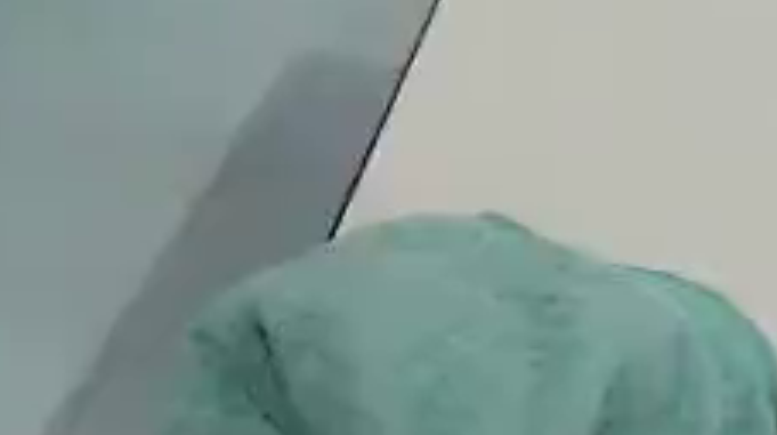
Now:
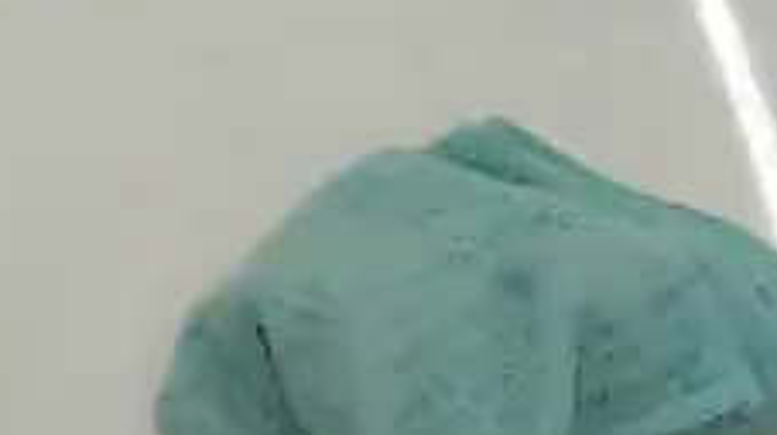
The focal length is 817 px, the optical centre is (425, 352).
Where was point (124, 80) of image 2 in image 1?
out of view
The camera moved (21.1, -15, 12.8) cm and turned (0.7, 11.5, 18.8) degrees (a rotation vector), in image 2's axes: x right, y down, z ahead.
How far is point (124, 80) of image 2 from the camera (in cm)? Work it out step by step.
Same point in image 1: out of view, so can't triangulate
Depth by eye ≈ 31.2 cm
